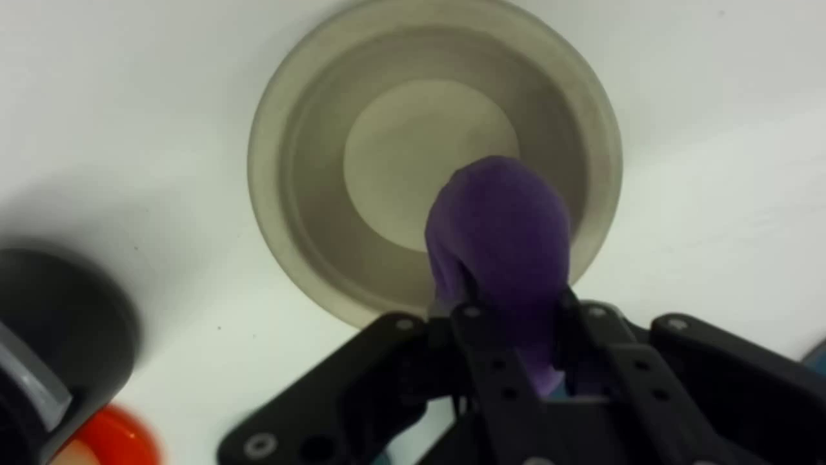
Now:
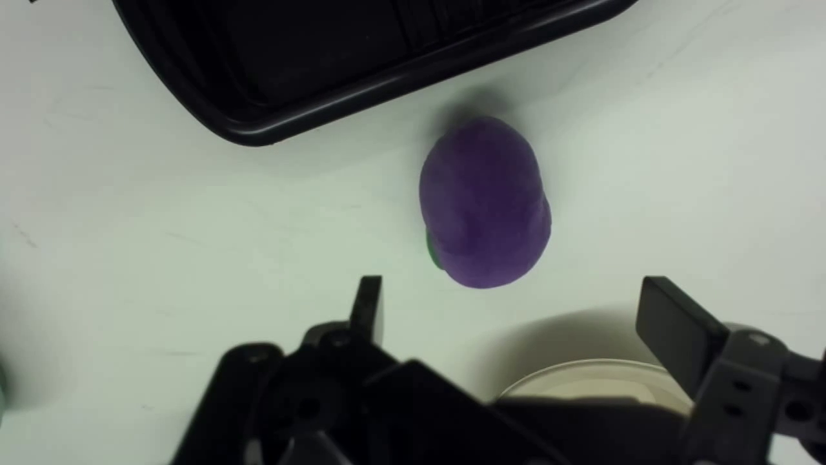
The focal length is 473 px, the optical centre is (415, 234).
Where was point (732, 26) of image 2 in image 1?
out of view
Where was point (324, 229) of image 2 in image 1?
out of view
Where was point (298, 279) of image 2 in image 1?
out of view
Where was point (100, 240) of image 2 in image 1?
out of view
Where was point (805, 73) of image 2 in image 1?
out of view
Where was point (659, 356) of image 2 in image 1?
on the gripper
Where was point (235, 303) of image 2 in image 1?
out of view
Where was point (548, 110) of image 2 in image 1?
out of view
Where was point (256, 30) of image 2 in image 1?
out of view
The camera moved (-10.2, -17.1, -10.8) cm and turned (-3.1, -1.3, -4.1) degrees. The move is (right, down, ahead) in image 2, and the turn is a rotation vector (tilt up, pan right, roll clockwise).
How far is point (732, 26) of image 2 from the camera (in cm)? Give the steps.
Match in image 1: out of view, so can't triangulate
Estimated depth ≈ 22.6 cm
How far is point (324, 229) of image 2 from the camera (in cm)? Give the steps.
Match in image 1: out of view, so can't triangulate
Estimated depth ≈ 30.4 cm
